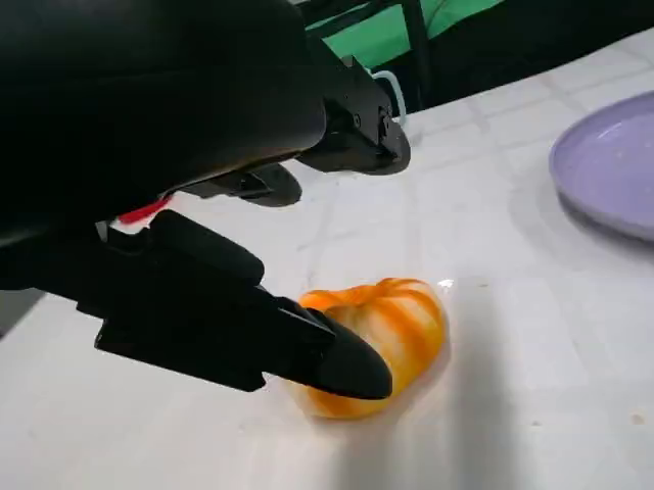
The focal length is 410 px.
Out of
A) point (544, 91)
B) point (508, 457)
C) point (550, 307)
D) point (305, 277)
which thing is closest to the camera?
point (508, 457)

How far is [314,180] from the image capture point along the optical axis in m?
0.510

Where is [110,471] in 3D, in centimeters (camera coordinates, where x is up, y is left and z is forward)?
(-14.8, 14.5, 26.0)

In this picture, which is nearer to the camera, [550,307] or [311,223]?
[550,307]

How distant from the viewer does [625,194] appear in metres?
0.282

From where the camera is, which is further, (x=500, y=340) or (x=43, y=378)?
(x=43, y=378)

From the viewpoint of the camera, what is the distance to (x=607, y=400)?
187 millimetres

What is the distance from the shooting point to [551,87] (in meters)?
0.474

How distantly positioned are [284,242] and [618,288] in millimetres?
283

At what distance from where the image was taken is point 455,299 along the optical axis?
0.886 feet

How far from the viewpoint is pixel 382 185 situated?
43.3 cm

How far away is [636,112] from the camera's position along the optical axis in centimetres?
33.1

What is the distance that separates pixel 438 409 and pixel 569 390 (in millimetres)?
65

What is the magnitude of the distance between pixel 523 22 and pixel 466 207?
33.9 centimetres

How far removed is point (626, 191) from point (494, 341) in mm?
158

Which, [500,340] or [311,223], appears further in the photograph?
[311,223]

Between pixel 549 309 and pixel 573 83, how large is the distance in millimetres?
354

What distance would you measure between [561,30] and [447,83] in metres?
0.156

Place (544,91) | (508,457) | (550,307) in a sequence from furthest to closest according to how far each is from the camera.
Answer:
(544,91) > (550,307) > (508,457)

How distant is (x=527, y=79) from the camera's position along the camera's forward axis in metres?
0.520

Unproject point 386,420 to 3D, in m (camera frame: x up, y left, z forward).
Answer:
(-0.096, -0.030, 0.220)

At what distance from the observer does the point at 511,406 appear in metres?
0.201

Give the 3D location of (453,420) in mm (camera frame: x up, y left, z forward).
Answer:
(-90, -62, 206)
